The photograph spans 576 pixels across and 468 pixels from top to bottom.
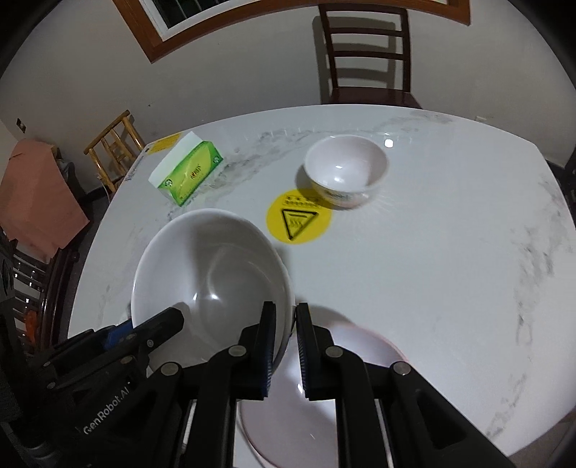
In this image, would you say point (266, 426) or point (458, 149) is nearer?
point (266, 426)

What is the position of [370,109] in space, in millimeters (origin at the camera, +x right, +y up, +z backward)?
(196, 316, -400)

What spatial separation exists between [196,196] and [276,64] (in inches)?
32.56

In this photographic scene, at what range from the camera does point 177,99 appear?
911mm

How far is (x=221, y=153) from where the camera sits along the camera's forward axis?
44.2 cm

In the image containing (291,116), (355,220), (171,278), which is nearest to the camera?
(171,278)

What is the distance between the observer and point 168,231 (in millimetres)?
141

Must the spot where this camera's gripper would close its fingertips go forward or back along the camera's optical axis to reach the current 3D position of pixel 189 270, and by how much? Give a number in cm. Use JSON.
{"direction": "forward", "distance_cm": 3.5}

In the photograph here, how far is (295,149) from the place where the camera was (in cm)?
38.8

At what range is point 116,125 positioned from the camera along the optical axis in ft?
3.088

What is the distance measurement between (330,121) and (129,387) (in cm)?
50.3

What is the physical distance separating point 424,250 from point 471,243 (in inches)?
3.35

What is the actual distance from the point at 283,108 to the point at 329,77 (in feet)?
1.938

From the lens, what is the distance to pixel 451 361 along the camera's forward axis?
18.3 cm

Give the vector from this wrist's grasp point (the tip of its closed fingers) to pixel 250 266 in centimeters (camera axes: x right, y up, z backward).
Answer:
(-2.6, 2.4, -3.4)

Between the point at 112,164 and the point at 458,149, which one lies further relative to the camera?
the point at 112,164

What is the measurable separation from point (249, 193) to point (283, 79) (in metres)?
0.842

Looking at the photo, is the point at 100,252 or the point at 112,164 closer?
the point at 100,252

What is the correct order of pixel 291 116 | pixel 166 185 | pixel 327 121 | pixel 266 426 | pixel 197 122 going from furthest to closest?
pixel 197 122
pixel 291 116
pixel 327 121
pixel 166 185
pixel 266 426

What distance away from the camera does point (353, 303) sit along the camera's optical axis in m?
0.249

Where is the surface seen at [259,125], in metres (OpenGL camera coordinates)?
(-0.058, 0.287, -0.457)

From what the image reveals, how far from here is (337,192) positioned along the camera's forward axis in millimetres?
252

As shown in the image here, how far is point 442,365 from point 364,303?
0.134 metres

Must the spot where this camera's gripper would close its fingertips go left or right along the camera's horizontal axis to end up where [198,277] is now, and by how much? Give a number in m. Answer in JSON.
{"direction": "left", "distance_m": 0.070}

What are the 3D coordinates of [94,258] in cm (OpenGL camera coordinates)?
(-51.5, -2.5, -43.7)

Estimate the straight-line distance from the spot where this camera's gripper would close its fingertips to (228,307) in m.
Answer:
0.060

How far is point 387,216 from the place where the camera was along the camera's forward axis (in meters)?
0.285
